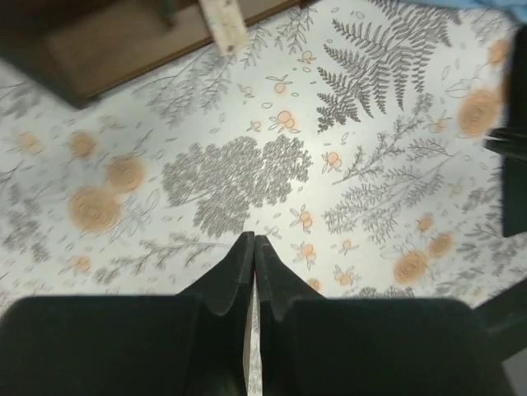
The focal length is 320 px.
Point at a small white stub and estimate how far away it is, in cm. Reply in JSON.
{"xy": [224, 16], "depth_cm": 19.2}
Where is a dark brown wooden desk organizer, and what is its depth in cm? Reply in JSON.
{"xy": [83, 47], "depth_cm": 19.3}
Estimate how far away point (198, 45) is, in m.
0.207
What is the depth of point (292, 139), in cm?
28.3
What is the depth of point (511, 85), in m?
0.300
